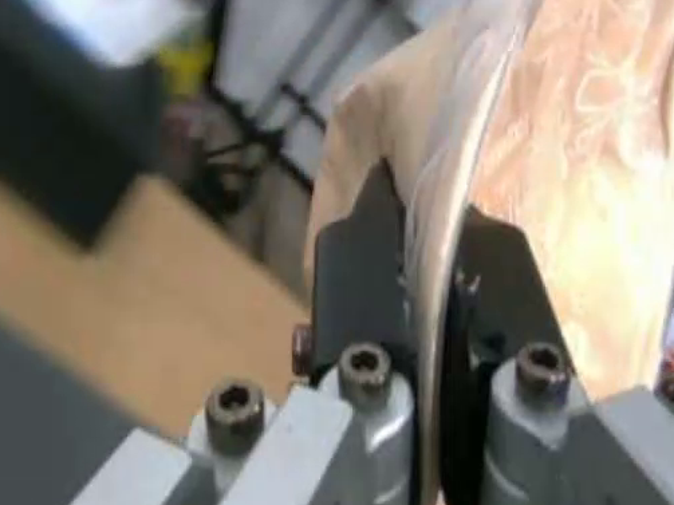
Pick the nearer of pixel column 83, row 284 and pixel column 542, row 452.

pixel column 542, row 452

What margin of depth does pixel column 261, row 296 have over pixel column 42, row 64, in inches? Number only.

9.2

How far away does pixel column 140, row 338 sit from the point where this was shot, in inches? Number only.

19.5

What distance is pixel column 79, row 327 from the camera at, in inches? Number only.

18.0

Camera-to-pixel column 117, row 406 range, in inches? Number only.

17.5

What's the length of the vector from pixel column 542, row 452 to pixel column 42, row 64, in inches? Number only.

16.4

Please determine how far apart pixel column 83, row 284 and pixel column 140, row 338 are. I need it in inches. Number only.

2.0

